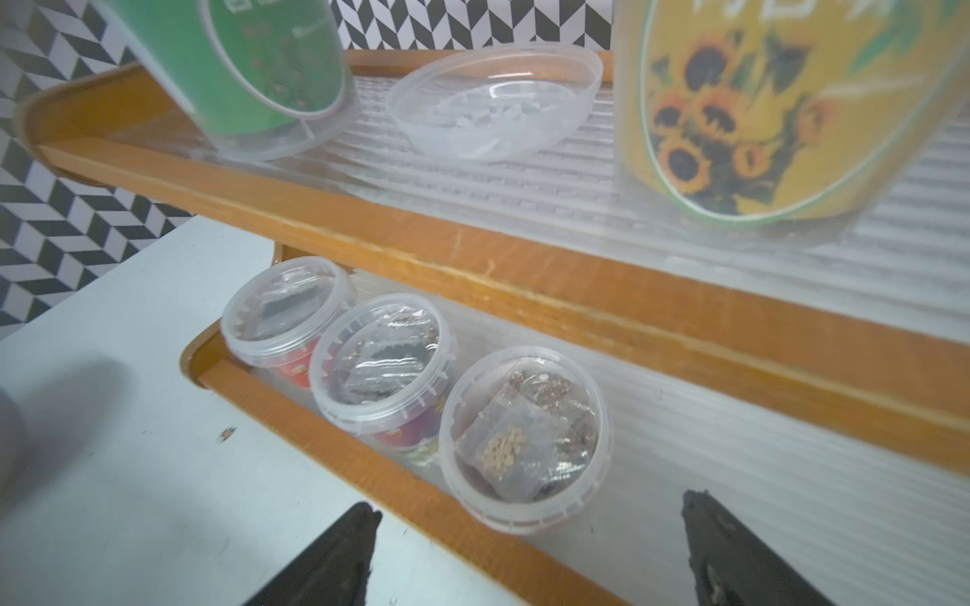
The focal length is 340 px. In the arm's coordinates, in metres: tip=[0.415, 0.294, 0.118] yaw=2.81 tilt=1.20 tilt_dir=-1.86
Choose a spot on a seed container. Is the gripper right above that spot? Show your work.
Seed container: pixel (524, 440)
Going straight down, the gripper lands at: (513, 527)
Gap right in the picture ≈ 0.005 m
Gap up in the picture ≈ 0.028 m
Picture right, in the arm's axes = (cos(yaw), sin(yaw)) = (cos(2.81), sin(2.81)) = (-0.946, 0.326)
Picture up, in the arm's axes = (-sin(yaw), cos(yaw)) = (-0.326, -0.946)
Move = gap right * picture right + gap up * picture up = 0.005 * (-0.946, 0.326) + 0.028 * (-0.326, -0.946) = (-0.014, -0.025) m
Target = tip + move = (0.415, 0.294) + (-0.014, -0.025) = (0.401, 0.269) m
Distance to move = sqrt((-0.014)^2 + (-0.025)^2) = 0.029 m
Lined up (within 0.02 m)? 0.029 >= 0.02, so no
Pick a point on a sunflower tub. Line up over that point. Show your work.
Sunflower tub: pixel (777, 104)
Going straight down, the gripper lands at: (513, 527)
Gap right in the picture ≈ 0.053 m
Gap up in the picture ≈ 0.034 m
Picture right, in the arm's axes = (cos(yaw), sin(yaw)) = (cos(2.81), sin(2.81)) = (-0.946, 0.326)
Picture up, in the arm's axes = (-sin(yaw), cos(yaw)) = (-0.326, -0.946)
Move = gap right * picture right + gap up * picture up = 0.053 * (-0.946, 0.326) + 0.034 * (-0.326, -0.946) = (-0.061, -0.015) m
Target = tip + move = (0.415, 0.294) + (-0.061, -0.015) = (0.354, 0.279) m
Distance to move = sqrt((-0.061)^2 + (-0.015)^2) = 0.063 m
Lined up to begin with (within 0.02 m)? 0.063 >= 0.02, so no
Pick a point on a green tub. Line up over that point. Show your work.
Green tub: pixel (262, 68)
Going straight down, the gripper lands at: (513, 527)
Gap right in the picture ≈ -0.077 m
Gap up in the picture ≈ 0.111 m
Picture right, in the arm's axes = (cos(yaw), sin(yaw)) = (cos(2.81), sin(2.81)) = (-0.946, 0.326)
Picture up, in the arm's axes = (-sin(yaw), cos(yaw)) = (-0.326, -0.946)
Move = gap right * picture right + gap up * picture up = -0.077 * (-0.946, 0.326) + 0.111 * (-0.326, -0.946) = (0.037, -0.130) m
Target = tip + move = (0.415, 0.294) + (0.037, -0.130) = (0.452, 0.164) m
Distance to move = sqrt(0.037^2 + (-0.130)^2) = 0.135 m
Lined up to begin with (within 0.02 m)? 0.135 >= 0.02, so no
